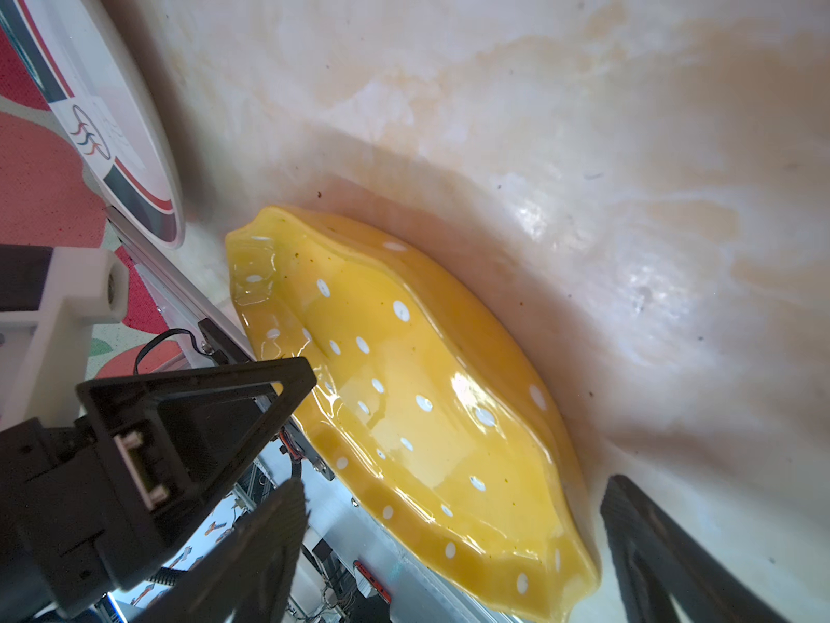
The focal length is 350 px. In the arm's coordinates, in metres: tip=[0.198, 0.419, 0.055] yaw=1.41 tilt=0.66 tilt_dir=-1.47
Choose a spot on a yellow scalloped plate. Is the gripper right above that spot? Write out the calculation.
Yellow scalloped plate: pixel (429, 416)
Going straight down, the gripper lands at: (517, 398)
Error right in the image ~ -0.034 m
Error up in the image ~ -0.028 m
Image right, in the arm's axes = (cos(yaw), sin(yaw)) = (cos(1.41), sin(1.41)) = (0.160, 0.987)
Image up, in the arm's axes = (-sin(yaw), cos(yaw)) = (-0.987, 0.160)
Move = error right * image right + error up * image up = -0.034 * (0.160, 0.987) + (-0.028) * (-0.987, 0.160) = (0.022, -0.038) m
Goal = tip + move = (0.198, 0.419) + (0.022, -0.038) = (0.220, 0.381) m
Length of the move = sqrt(0.022**2 + (-0.038)**2) = 0.044 m
Lined up (within 0.02 m)? 0.044 >= 0.02, so no
